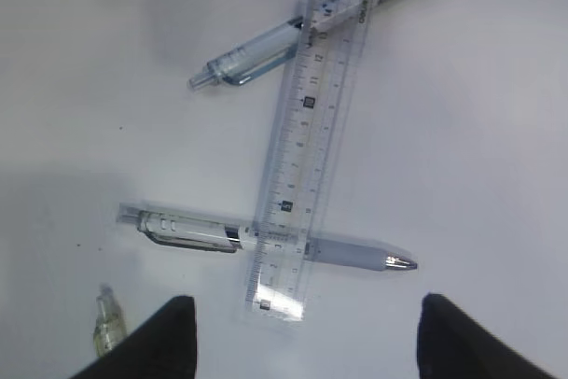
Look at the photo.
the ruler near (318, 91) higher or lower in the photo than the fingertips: Higher.
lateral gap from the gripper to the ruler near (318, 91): 6 millimetres right.
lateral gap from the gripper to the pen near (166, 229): 68 millimetres left.
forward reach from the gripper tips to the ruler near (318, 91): 117 millimetres.
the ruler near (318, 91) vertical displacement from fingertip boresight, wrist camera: 47 millimetres up.
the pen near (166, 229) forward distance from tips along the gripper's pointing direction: 103 millimetres.
